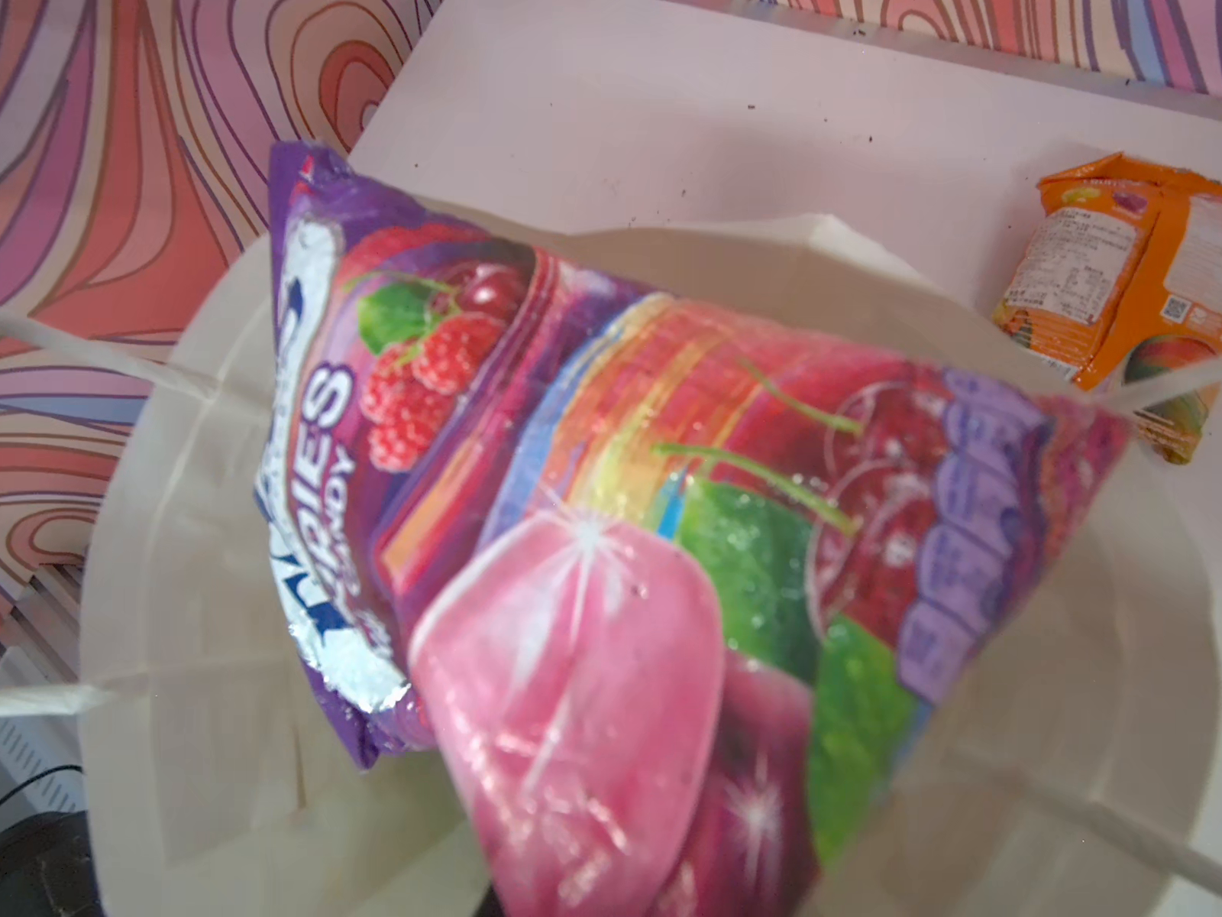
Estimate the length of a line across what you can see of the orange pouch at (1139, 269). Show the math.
True size: about 13.2 cm
Opposite edges: (1098, 389), (1175, 169)
Size in pixels = sqrt((1175 - 1098)^2 + (389 - 169)^2) = 233 px
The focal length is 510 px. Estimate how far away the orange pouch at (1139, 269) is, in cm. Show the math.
Depth = focal length * true size / size in pixels = 510 * 13.2 / 233 = 28.9 cm
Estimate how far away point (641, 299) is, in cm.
7.7
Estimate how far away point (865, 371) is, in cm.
6.7
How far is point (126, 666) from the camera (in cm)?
12.4
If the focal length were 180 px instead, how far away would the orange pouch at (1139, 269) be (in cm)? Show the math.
Depth = focal length * true size / size in pixels = 180 * 13.2 / 233 = 10.2 cm
